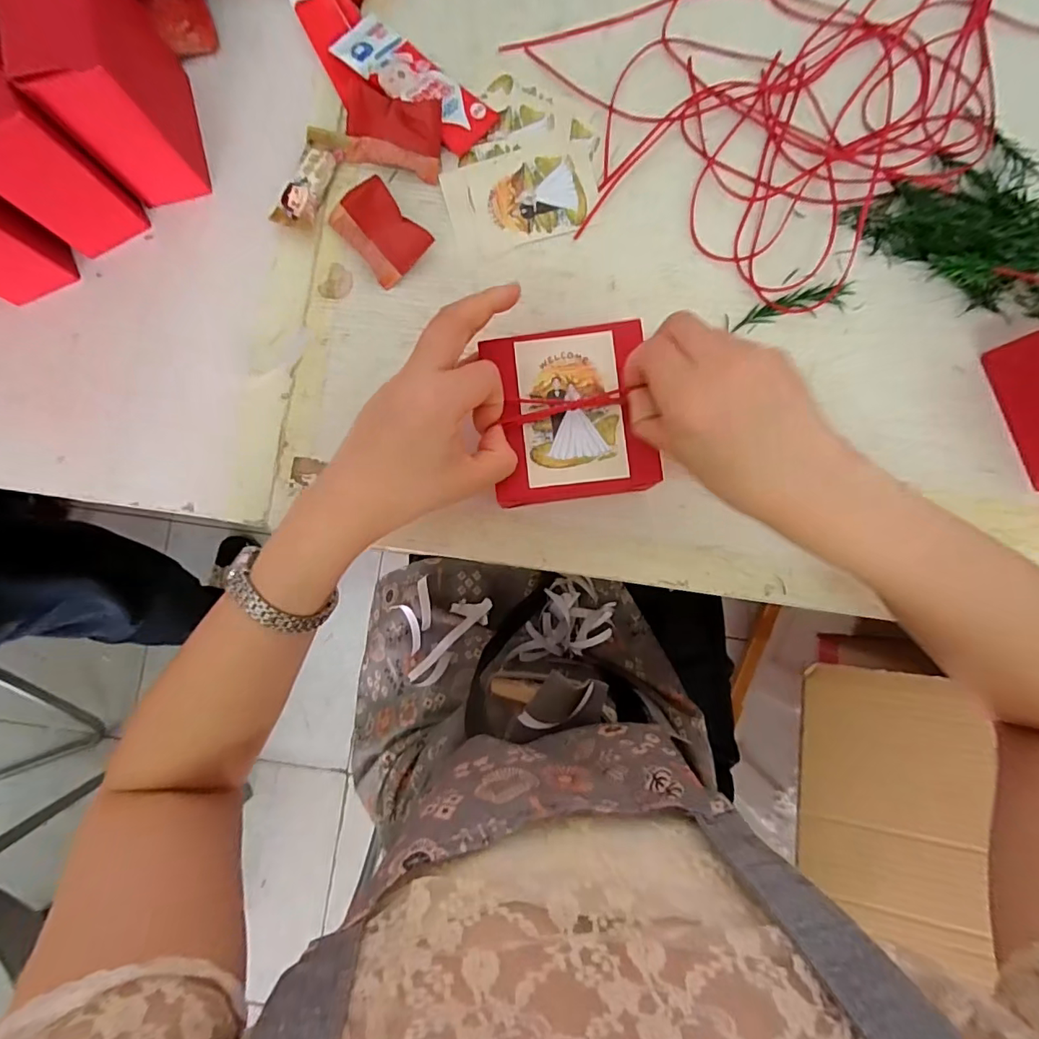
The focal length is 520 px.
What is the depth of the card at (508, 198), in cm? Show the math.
Edge pixels: (450, 219), (594, 177)
Real size ≈ 10.8 cm
Size in pixels = √((594 - 450)² + (219 - 177)²) = 150 px
Depth = focal length × real size / size in pixels = 520 × 10.8 / 150 = 37.4 cm
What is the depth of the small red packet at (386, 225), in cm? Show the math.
Edge pixels: (346, 193), (413, 267)
Real size ≈ 7.0 cm
Size in pixels = √((413 - 346)² + (267 - 193)²) = 100 px
Depth = focal length × real size / size in pixels = 520 × 7.0 / 100 = 36.4 cm
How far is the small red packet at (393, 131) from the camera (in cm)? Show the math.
Edge pixels: (346, 117), (441, 143)
Real size ≈ 6.9 cm
Size in pixels = √((441 - 346)² + (143 - 117)²) = 98 px
Depth = focal length × real size / size in pixels = 520 × 6.9 / 98 = 36.6 cm
